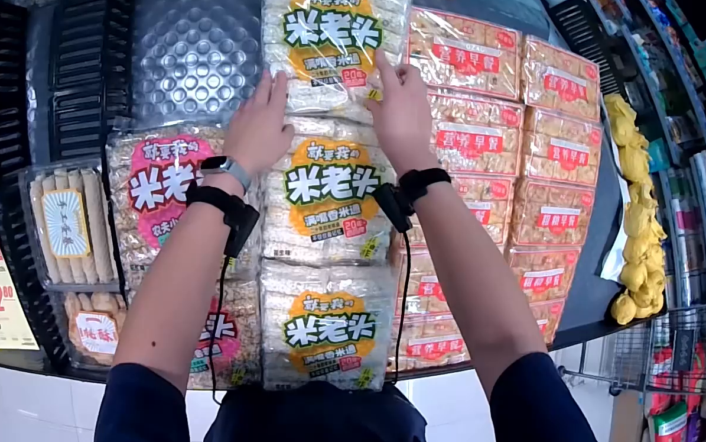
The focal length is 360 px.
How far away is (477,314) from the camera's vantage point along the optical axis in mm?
369

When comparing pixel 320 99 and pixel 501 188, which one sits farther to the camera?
pixel 501 188

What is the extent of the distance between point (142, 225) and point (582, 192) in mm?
836

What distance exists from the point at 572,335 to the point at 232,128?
1.061m

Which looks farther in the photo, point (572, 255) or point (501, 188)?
point (572, 255)

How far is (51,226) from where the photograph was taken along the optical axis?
465mm

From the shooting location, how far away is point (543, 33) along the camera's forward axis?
23.97 inches

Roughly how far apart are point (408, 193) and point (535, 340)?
0.782ft

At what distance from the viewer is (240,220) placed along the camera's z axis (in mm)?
416

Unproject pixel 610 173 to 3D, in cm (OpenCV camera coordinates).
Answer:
(68.1, -13.8, 77.9)

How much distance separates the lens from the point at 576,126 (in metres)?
0.623

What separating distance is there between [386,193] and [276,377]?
36.6 cm

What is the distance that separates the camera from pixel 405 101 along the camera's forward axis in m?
0.472

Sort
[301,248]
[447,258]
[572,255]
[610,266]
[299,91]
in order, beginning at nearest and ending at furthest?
[447,258]
[299,91]
[301,248]
[572,255]
[610,266]

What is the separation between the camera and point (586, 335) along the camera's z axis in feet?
3.182

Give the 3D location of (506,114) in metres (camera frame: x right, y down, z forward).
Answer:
(0.273, -0.191, 0.587)

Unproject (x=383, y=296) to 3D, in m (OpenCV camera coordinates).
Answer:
(0.051, 0.124, 0.590)

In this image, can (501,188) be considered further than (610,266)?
No

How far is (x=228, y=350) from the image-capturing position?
54.1cm

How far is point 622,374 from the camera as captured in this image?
1.169m

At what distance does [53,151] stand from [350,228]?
56.8cm

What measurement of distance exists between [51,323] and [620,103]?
1.541 metres

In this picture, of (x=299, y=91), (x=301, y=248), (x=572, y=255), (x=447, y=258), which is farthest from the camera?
(x=572, y=255)
